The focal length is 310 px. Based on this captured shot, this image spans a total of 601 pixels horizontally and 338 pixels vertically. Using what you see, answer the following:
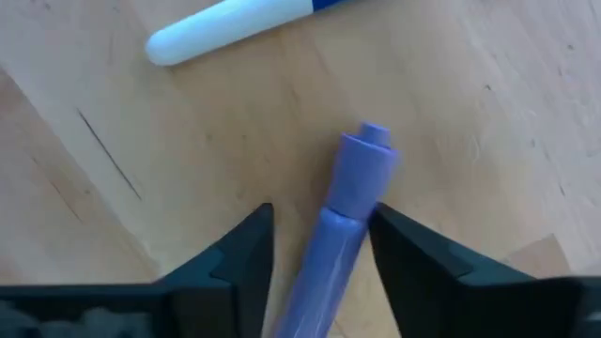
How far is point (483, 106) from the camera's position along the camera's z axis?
9.6 centimetres

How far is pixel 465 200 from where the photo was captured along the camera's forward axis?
0.339ft

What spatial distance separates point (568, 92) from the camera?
0.314 ft

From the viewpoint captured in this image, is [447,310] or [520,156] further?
[520,156]

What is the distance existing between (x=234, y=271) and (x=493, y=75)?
94 mm

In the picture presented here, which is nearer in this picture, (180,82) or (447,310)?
(447,310)

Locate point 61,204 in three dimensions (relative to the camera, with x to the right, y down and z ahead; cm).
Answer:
(-7.7, 1.2, 9.9)

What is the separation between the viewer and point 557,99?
0.315 feet

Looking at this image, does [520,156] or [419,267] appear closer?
[419,267]

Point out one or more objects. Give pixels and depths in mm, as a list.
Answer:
- purple marker (352, 183): 87 mm
- barrel (339, 234): 90 mm

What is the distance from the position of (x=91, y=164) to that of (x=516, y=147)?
13.7cm

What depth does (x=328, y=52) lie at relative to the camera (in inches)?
3.56

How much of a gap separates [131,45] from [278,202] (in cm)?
6.4

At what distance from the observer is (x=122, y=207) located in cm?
10.0

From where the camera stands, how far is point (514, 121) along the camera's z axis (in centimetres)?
9.7

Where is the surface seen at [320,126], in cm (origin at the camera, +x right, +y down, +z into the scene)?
(0.7, -1.3, 9.6)

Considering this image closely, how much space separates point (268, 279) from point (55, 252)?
0.074m

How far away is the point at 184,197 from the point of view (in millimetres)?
100
